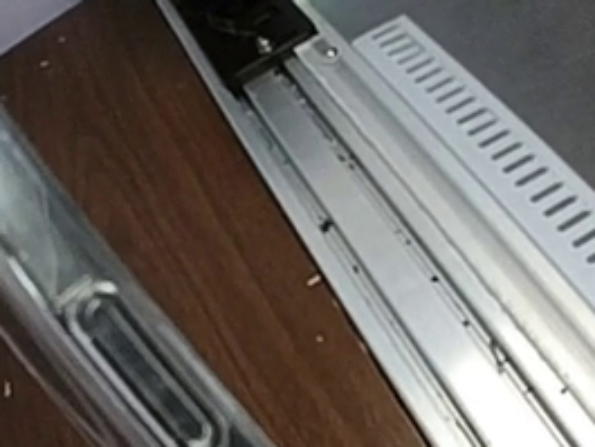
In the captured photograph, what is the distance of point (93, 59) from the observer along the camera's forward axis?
57.5 cm

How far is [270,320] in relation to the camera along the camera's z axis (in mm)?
359

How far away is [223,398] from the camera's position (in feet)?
0.241

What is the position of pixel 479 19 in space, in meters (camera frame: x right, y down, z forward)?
(0.108, -0.125, 0.440)

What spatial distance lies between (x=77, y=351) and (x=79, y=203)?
1.364 feet

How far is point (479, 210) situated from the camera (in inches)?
13.92

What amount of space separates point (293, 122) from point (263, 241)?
0.085 metres

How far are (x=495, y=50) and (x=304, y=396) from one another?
8.92 inches

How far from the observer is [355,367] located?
0.327 meters

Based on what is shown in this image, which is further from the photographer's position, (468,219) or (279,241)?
(279,241)

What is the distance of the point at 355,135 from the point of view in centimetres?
41.4

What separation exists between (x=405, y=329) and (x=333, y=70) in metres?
0.188

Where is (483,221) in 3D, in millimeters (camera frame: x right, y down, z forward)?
(88, -1, 349)

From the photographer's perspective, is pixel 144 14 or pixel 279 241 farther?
pixel 144 14

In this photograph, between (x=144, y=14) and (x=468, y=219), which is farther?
(x=144, y=14)

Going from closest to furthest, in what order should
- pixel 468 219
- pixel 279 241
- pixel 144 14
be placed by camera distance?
1. pixel 468 219
2. pixel 279 241
3. pixel 144 14

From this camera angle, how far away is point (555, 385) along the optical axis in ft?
0.943

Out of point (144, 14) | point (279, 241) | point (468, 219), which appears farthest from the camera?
point (144, 14)

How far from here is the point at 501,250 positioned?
1.102ft

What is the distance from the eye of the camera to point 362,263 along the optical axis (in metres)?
0.361

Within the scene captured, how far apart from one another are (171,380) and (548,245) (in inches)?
11.21

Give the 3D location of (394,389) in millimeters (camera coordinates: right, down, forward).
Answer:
(41, 71, 317)

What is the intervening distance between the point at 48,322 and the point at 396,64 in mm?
392
